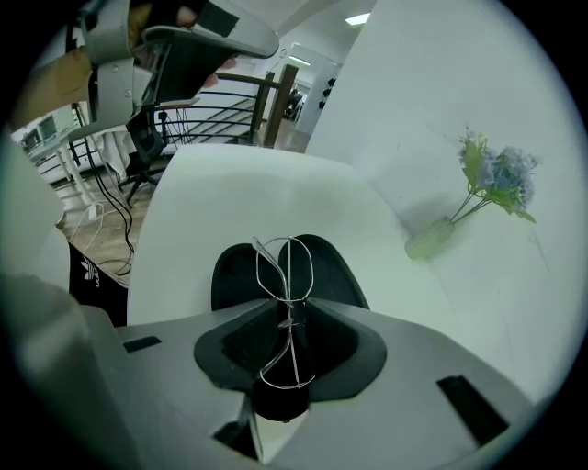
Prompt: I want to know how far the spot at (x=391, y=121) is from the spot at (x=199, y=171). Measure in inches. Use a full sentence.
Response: The real-world distance between the spot at (x=391, y=121) and the spot at (x=199, y=171) is approximately 22.8 inches.

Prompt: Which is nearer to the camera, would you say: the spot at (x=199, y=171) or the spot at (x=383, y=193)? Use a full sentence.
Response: Of the two, the spot at (x=199, y=171) and the spot at (x=383, y=193), the one nearest the camera is the spot at (x=199, y=171).

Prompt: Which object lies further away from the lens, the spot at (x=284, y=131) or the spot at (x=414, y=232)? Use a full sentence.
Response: In terms of distance to the camera, between the spot at (x=284, y=131) and the spot at (x=414, y=232) the larger belongs to the spot at (x=284, y=131).

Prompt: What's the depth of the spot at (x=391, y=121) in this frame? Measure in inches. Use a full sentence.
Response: The picture puts the spot at (x=391, y=121) at a depth of 13.1 inches.

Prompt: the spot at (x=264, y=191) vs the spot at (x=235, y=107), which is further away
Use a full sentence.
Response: Ranking the spot at (x=264, y=191) and the spot at (x=235, y=107) by depth, the farther comes out as the spot at (x=235, y=107).

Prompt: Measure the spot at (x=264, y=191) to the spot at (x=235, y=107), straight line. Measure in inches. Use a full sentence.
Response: Measured in 3D, the distance from the spot at (x=264, y=191) to the spot at (x=235, y=107) is 89.2 inches.

